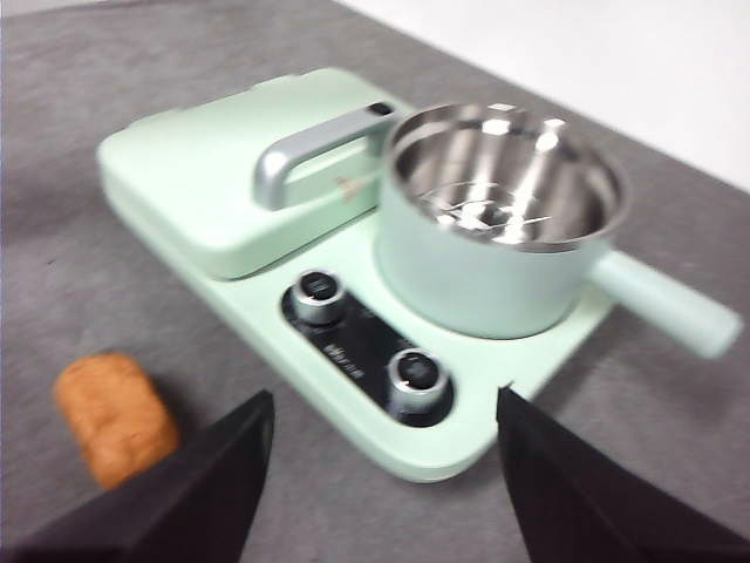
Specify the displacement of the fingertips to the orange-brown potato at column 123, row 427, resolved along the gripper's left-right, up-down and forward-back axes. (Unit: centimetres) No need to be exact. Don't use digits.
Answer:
Left: fourteen centimetres, then down: eleven centimetres, then forward: fourteen centimetres.
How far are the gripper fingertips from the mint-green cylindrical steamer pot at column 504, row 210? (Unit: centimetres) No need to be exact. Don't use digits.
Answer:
Thirty centimetres.
